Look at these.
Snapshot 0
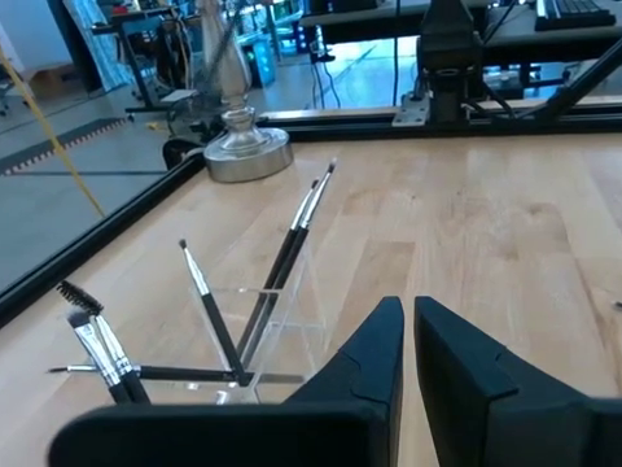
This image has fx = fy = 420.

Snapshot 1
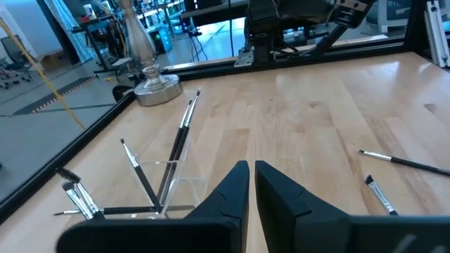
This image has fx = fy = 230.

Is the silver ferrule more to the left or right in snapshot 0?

left

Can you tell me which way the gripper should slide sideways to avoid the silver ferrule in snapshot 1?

left

